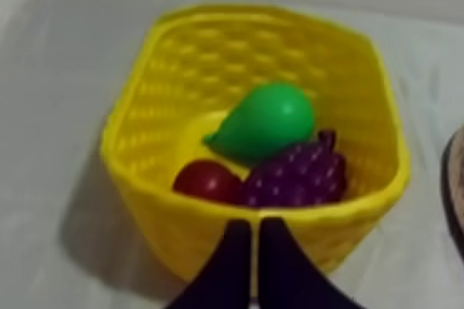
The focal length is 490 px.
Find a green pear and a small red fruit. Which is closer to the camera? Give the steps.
Green pear: at (264, 121), depth ≈ 38.8 cm
Small red fruit: at (205, 180), depth ≈ 33.5 cm
Comparison: 33.5 < 38.8
Answer: small red fruit
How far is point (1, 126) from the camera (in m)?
0.447
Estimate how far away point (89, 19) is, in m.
0.627
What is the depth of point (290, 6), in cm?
68.2
